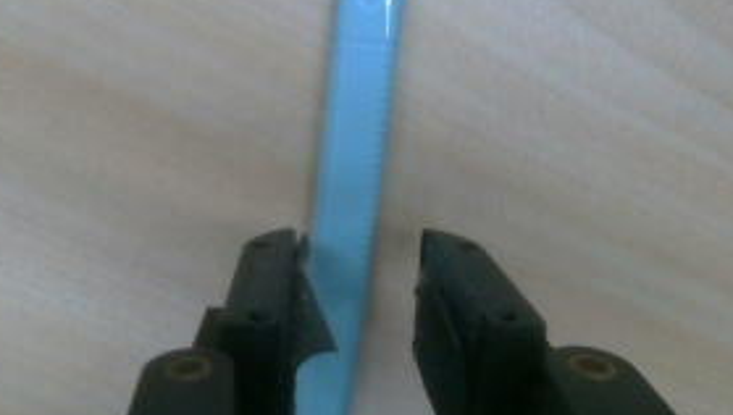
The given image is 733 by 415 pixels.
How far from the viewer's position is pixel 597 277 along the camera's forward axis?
132mm

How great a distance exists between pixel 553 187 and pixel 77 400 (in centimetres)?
12.1

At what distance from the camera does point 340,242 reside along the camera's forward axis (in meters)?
0.122

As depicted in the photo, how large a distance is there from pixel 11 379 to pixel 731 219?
16.8 centimetres

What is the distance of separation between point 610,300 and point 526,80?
0.053 m

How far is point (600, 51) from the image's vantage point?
122 millimetres

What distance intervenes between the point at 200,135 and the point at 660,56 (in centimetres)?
9.5

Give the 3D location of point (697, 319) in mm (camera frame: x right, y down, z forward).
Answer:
(74, 26, 136)

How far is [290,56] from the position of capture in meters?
0.117

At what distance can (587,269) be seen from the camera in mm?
132

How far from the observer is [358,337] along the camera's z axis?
12.8 centimetres

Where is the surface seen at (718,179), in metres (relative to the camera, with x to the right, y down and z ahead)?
(0.074, -0.006, 0.130)

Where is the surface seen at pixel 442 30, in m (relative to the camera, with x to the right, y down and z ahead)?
(0.015, -0.035, 0.119)

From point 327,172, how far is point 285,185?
1.0 centimetres

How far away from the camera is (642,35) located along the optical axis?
122mm

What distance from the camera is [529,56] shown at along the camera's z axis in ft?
0.397

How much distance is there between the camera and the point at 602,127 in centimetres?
12.5

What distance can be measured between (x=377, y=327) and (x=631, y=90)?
73 millimetres
